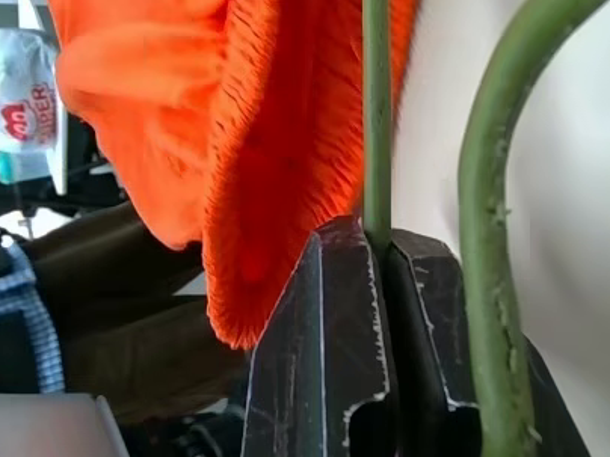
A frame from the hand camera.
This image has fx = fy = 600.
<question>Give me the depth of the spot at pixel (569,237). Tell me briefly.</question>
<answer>110 mm.</answer>
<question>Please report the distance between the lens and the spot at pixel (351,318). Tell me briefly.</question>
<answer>64 mm from the camera.</answer>
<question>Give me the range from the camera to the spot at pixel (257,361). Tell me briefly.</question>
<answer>About 67 mm.</answer>
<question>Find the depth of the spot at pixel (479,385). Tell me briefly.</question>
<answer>Depth: 56 mm.</answer>
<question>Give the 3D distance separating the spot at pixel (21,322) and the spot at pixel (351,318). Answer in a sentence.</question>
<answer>I get 873 mm.</answer>
